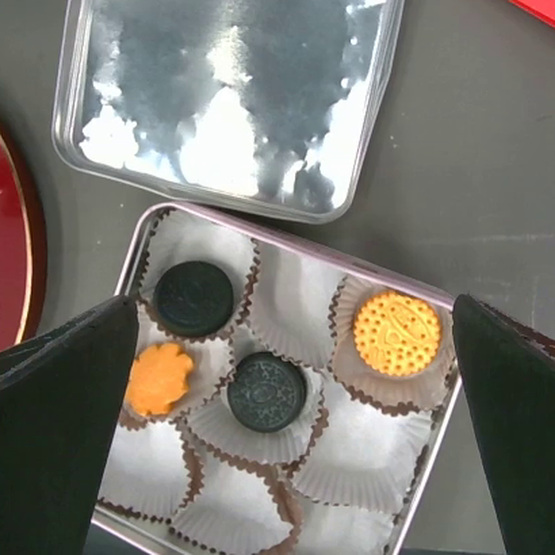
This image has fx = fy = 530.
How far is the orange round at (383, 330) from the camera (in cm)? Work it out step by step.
Real size: about 4.8 cm
Edges: (353, 320), (438, 349)
Size in the image = sqrt((438 - 353)^2 + (349 - 320)^2) = 90 px
Distance from the camera = focal length * real size / size in the image = 530 * 4.8 / 90 = 28.3 cm
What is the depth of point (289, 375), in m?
0.294
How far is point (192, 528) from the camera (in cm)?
29.9
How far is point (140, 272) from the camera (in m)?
0.296
